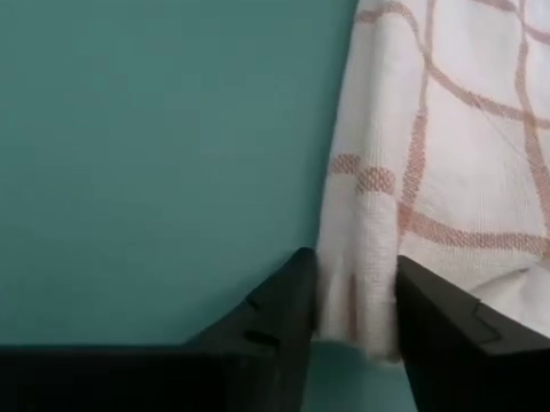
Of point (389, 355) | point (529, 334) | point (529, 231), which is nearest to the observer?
point (529, 334)

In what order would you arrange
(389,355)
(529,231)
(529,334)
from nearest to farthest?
1. (529,334)
2. (389,355)
3. (529,231)

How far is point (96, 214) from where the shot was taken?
98mm

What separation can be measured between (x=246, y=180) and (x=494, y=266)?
8.5cm

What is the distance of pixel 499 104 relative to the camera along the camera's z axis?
0.14 m

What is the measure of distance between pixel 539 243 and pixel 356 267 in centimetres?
8.0

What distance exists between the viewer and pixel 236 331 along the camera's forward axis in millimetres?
64

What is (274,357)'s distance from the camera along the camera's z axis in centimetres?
6.1

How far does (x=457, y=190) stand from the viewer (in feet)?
0.40

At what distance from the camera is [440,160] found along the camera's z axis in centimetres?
12.4

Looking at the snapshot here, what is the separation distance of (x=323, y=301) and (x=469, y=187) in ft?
0.23

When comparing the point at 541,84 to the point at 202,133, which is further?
the point at 541,84

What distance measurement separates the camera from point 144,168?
103mm

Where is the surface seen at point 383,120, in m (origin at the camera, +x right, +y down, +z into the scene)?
(0.033, -0.026, 0.112)

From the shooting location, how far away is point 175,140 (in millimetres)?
107

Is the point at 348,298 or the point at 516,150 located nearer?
the point at 348,298

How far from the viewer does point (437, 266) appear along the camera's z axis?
111mm

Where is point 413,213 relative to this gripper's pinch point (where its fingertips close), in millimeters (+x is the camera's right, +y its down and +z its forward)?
(22, -17, 7)

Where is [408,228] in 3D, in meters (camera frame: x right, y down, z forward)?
(0.042, 0.007, 0.112)

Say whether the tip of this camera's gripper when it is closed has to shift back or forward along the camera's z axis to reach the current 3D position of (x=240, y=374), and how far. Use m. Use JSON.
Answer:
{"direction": "back", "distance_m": 0.062}

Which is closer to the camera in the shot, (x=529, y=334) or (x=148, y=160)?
(x=529, y=334)

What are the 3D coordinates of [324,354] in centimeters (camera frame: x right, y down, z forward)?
(1.5, 4.5, 11.3)

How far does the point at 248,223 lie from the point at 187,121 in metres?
0.03

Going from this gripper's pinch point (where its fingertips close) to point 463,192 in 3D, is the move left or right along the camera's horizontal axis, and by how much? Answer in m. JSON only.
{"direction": "right", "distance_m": 0.043}

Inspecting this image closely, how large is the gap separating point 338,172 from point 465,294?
0.171 feet

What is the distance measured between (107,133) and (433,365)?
0.316ft

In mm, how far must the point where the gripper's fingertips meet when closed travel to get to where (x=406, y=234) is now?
22
